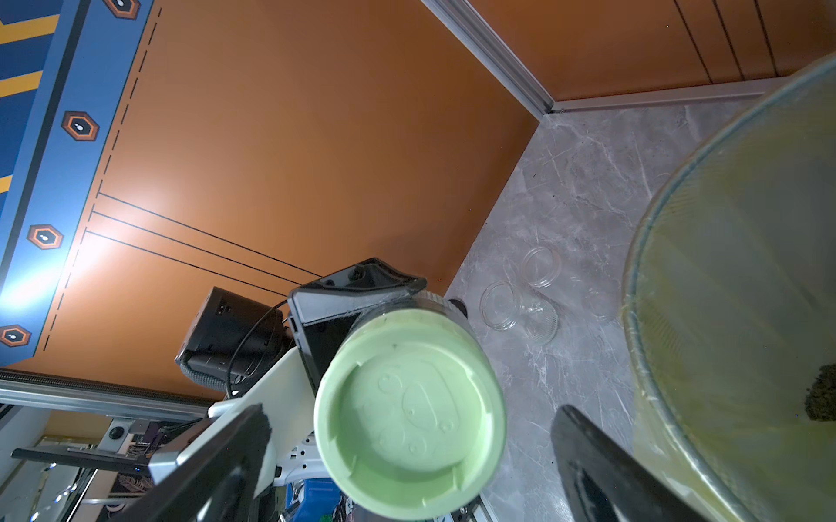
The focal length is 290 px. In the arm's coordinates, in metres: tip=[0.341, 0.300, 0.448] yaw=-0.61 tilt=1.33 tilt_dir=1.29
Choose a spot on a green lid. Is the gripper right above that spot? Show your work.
Green lid: pixel (410, 420)
Spot straight below the gripper: (492, 438)
Offset right in the image ≈ -0.023 m
Offset up in the image ≈ 0.006 m
Image right, in the arm's axes = (cos(yaw), sin(yaw)) = (cos(-0.61), sin(-0.61)) = (0.820, -0.573)
Image up, in the arm's axes = (-sin(yaw), cos(yaw)) = (0.573, 0.820)
Move = offset right × image right + offset up × image up = -0.023 × (0.820, -0.573) + 0.006 × (0.573, 0.820) = (-0.015, 0.018) m
Goal = tip + move = (0.341, 0.300) + (-0.015, 0.018) = (0.326, 0.318) m
Distance to move = √((-0.015)² + 0.018²) = 0.023 m
Lined up (within 0.02 m)? 0.023 ≥ 0.02, so no
